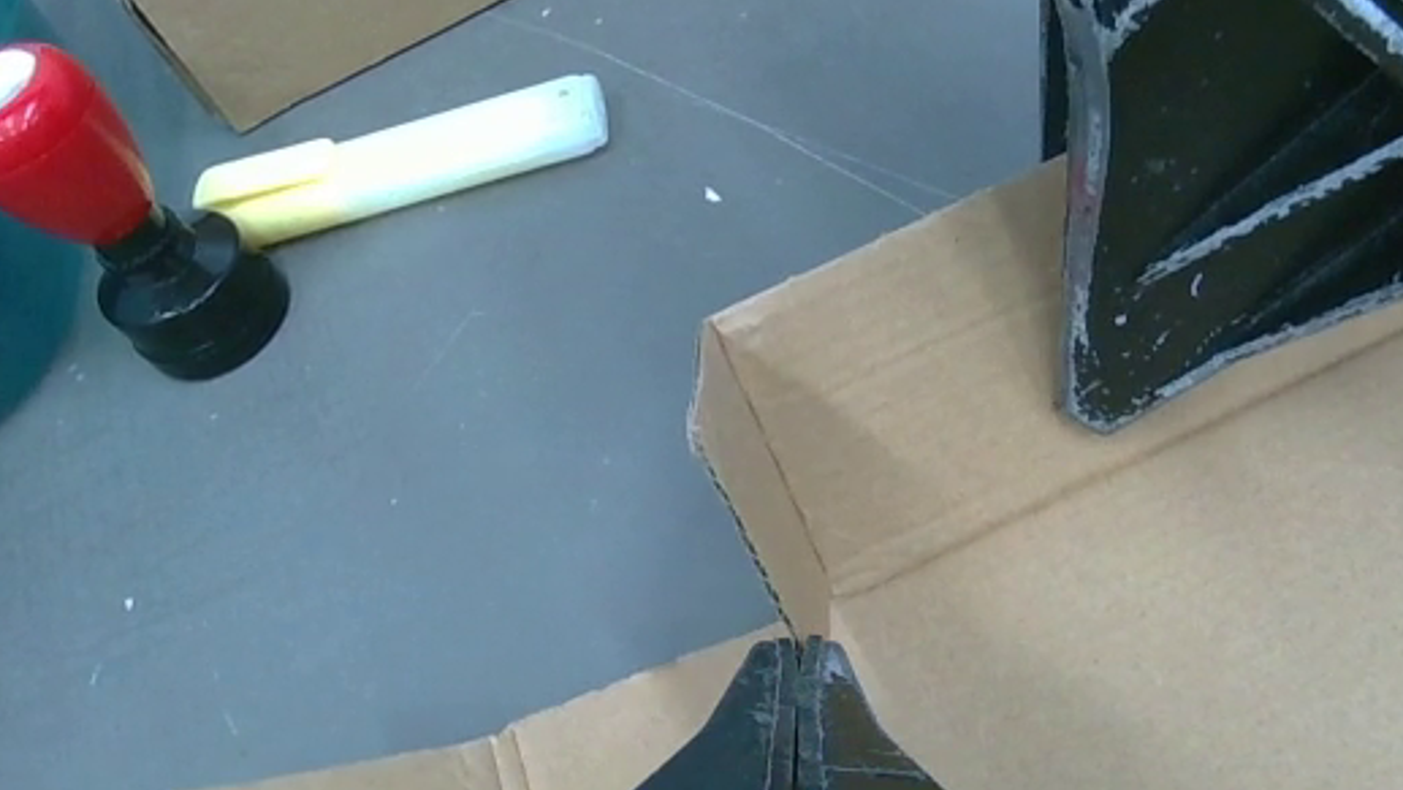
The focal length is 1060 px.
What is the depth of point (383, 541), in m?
0.235
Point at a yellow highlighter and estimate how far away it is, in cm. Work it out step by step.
Location: (299, 191)
Endpoints: (393, 128), (412, 201)
Apparent span = sqrt((412 - 393)^2 + (201 - 128)^2) = 75 px
Real span: about 2.1 cm
Distance from the camera = focal length * real span / apparent span = 1060 * 2.1 / 75 = 29.7 cm
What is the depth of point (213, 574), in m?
0.242
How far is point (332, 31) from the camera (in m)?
0.314
